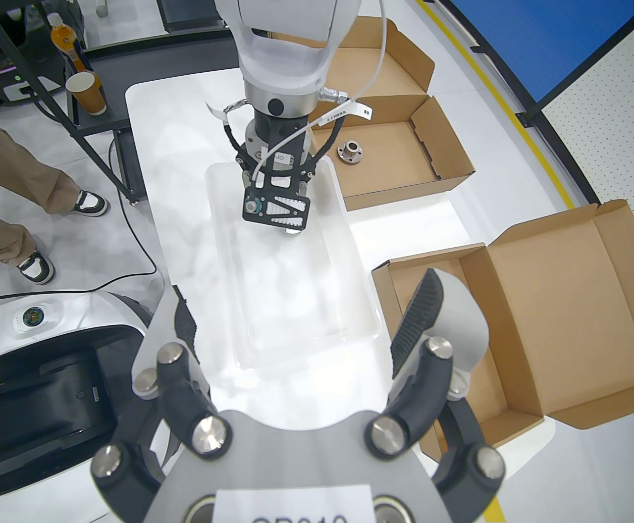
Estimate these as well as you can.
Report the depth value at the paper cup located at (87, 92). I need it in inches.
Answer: 23.2 inches
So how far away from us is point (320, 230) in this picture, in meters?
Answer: 0.450 meters
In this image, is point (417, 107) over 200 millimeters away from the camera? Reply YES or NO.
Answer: YES
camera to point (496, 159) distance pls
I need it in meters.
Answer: 1.362 meters
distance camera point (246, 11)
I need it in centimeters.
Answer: 15.4 centimeters
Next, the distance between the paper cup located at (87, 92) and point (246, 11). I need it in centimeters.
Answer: 76.3 centimeters
